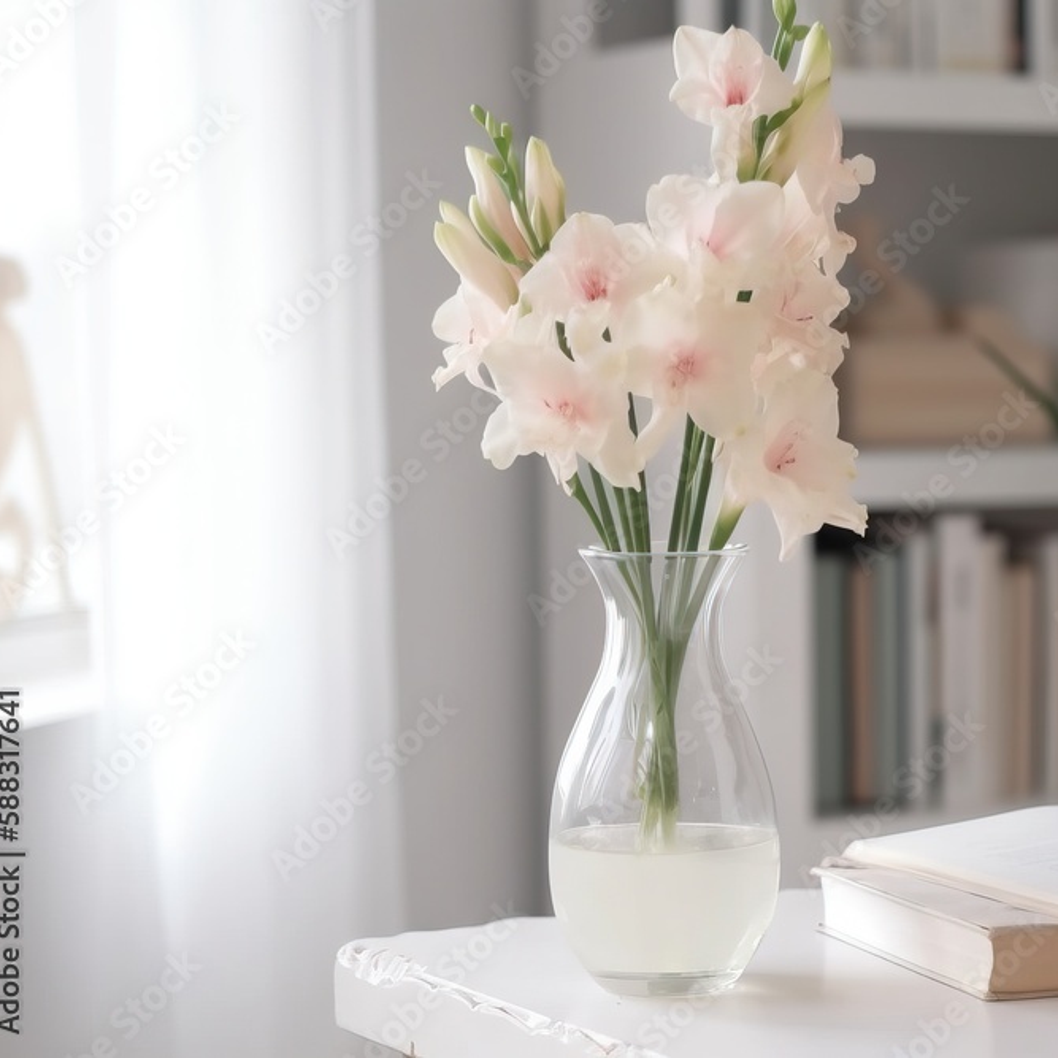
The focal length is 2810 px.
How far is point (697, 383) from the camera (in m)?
1.312
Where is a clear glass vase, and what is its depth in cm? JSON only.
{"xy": [663, 789], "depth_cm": 135.3}
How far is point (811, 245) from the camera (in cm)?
133.9
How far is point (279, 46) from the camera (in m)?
1.916
